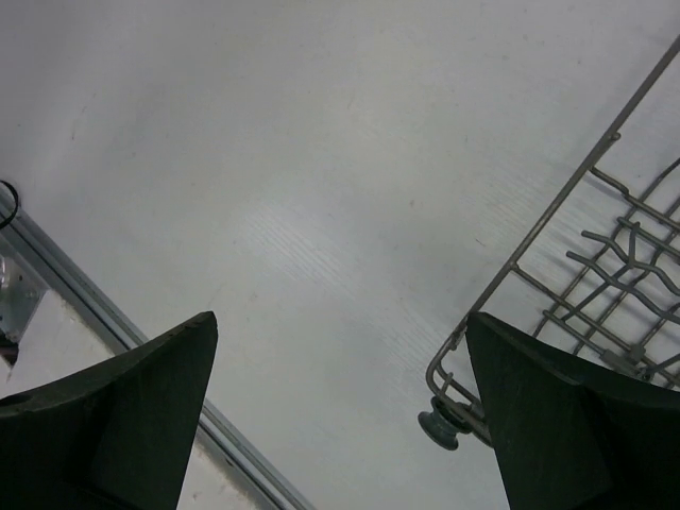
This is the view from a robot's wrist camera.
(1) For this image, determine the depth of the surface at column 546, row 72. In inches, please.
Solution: 12.0 inches
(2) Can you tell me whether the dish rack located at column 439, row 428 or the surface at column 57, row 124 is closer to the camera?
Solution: the dish rack located at column 439, row 428
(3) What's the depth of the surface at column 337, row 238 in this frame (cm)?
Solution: 36.0 centimetres
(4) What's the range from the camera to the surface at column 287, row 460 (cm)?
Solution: 37.5 centimetres
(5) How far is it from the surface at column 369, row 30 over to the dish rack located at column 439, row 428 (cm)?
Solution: 31.4 centimetres
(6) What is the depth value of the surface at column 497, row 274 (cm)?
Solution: 30.8 centimetres
